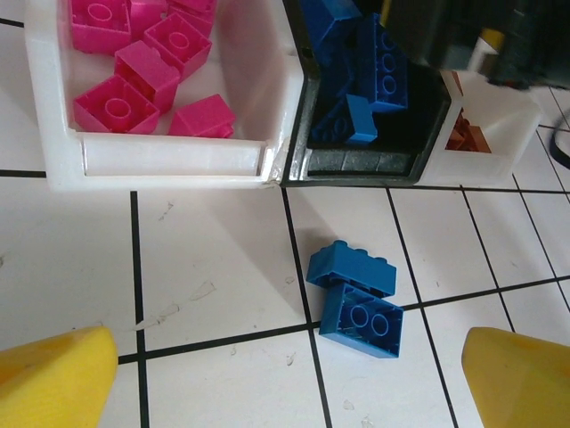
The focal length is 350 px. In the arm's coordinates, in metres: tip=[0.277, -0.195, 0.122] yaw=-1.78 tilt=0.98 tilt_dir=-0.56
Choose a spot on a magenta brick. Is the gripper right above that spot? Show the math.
Magenta brick: pixel (111, 107)
Where the gripper would land: (189, 361)
Offset right in the image ≈ -0.064 m
Offset up in the image ≈ 0.128 m
Image right, in the arm's axes = (cos(yaw), sin(yaw)) = (cos(-1.78), sin(-1.78)) = (-0.208, -0.978)
Image up, in the arm's axes = (-sin(yaw), cos(yaw)) = (0.978, -0.208)
Move = offset right × image right + offset up × image up = -0.064 × (-0.208, -0.978) + 0.128 × (0.978, -0.208) = (0.138, 0.036) m
Goal = tip + move = (0.277, -0.195) + (0.138, 0.036) = (0.415, -0.159) m
Length of the move = √(0.138² + 0.036²) = 0.143 m
Lined up (within 0.02 m)? 0.143 ≥ 0.02, so no
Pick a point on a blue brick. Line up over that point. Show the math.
Blue brick: pixel (361, 321)
Where the gripper would land: (189, 361)
Offset right in the image ≈ 0.097 m
Offset up in the image ≈ 0.024 m
Image right, in the arm's axes = (cos(yaw), sin(yaw)) = (cos(-1.78), sin(-1.78)) = (-0.208, -0.978)
Image up, in the arm's axes = (-sin(yaw), cos(yaw)) = (0.978, -0.208)
Move = offset right × image right + offset up × image up = 0.097 × (-0.208, -0.978) + 0.024 × (0.978, -0.208) = (0.003, -0.100) m
Goal = tip + move = (0.277, -0.195) + (0.003, -0.100) = (0.280, -0.295) m
Length of the move = √(0.003² + (-0.100)²) = 0.100 m
Lined up to begin with (within 0.02 m)? 0.100 ≥ 0.02, so no
